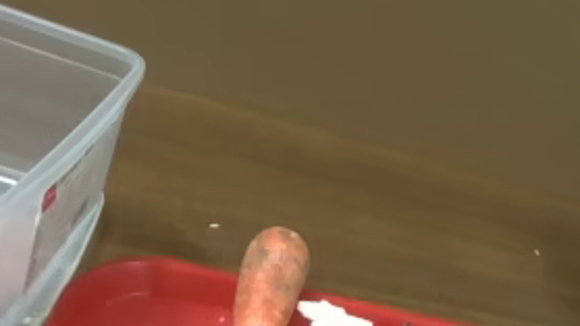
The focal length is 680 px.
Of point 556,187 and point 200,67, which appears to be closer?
point 200,67

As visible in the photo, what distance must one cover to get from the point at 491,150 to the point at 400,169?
108 mm

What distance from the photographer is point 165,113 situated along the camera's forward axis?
571mm

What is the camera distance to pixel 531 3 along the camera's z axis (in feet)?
1.955

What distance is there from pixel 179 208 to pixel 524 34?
357 millimetres

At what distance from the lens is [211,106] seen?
610mm

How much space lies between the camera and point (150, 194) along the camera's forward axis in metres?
0.461

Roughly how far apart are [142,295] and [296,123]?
0.304 meters

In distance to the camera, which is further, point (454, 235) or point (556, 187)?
point (556, 187)

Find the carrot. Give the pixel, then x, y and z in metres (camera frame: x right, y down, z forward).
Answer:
(260, 318), at (-0.014, 0.076, 0.324)

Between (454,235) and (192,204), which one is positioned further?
(454,235)

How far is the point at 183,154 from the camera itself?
0.520m

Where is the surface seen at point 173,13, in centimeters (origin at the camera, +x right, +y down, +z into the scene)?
(-9.5, -12.3, 59.4)

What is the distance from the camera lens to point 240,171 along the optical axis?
1.715ft

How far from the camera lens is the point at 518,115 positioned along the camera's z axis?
0.643 meters

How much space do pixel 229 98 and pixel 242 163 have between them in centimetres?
11.2

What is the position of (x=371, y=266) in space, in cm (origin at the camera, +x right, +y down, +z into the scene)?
(5.6, 7.2, 45.8)

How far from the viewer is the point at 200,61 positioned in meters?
0.612
